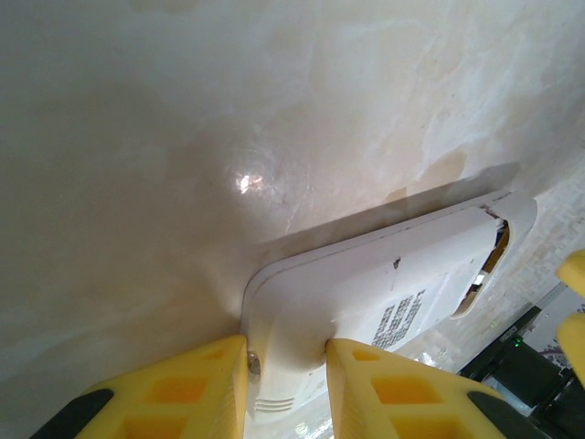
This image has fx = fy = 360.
**Question:** What is the true 3D distance from pixel (180,351) to pixel (432,64)? Answer in cm. No need to be exact. Leave out the unit.
**Answer:** 9

**Question:** Tell me the distance from the viewpoint to pixel (271,341). Answer in cm. No need to be exact. Leave out the unit.
**Answer:** 8

**Question:** Which one is farther, camera-wise: pixel (489,69) or pixel (140,300)?
**Answer:** pixel (489,69)

**Question:** Pixel (180,351) — depth? Answer in cm. No need to be exact. Leave out the unit.
**Answer:** 8

